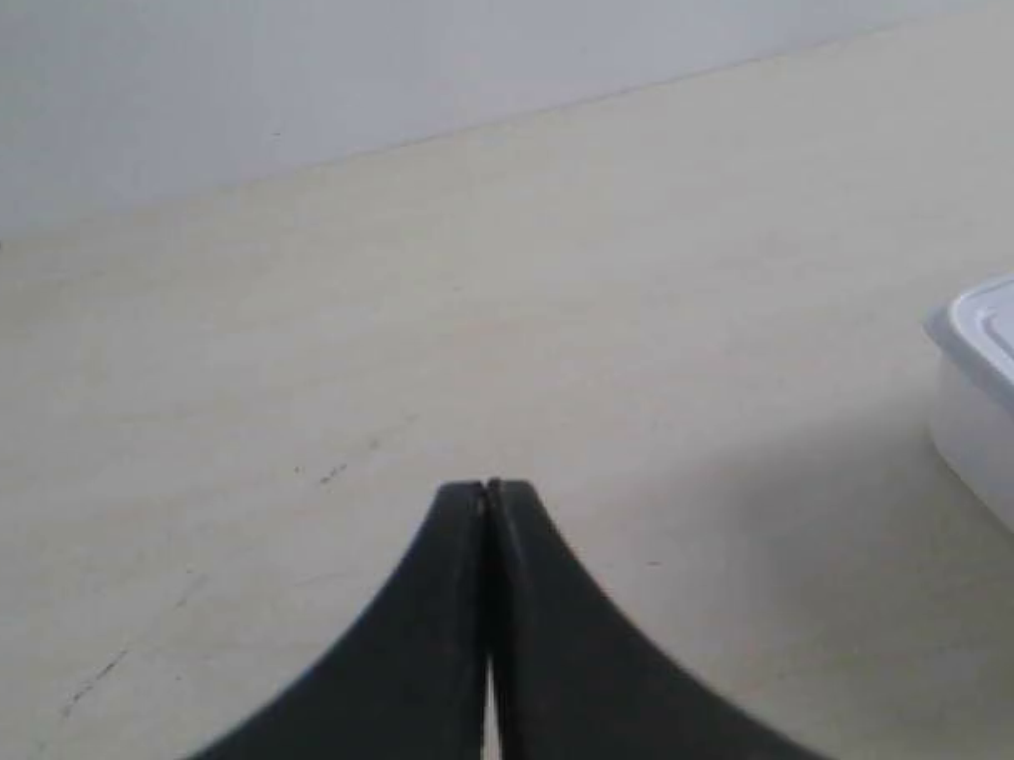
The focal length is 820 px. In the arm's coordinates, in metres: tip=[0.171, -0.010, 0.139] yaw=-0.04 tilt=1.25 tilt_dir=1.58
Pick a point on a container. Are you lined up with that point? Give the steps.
Container: at (976, 385)
Going straight down, the gripper lands: below the picture
Offset right in the picture ≈ 0.157 m
Offset up in the picture ≈ 0.137 m
Picture right, in the arm's axes = (cos(yaw), sin(yaw)) = (cos(-0.04), sin(-0.04)) = (0.999, -0.040)
Picture up, in the arm's axes = (-sin(yaw), cos(yaw)) = (0.040, 0.999)
Move = offset right · picture right + offset up · picture up = 0.157 · (0.999, -0.040) + 0.137 · (0.040, 0.999) = (0.162, 0.131) m
New position = tip + move = (0.171, -0.010) + (0.162, 0.131) = (0.333, 0.121) m
Length of the move = √(0.162² + 0.131²) = 0.208 m
Lined up (within 0.02 m)? 0.208 ≥ 0.02, so no
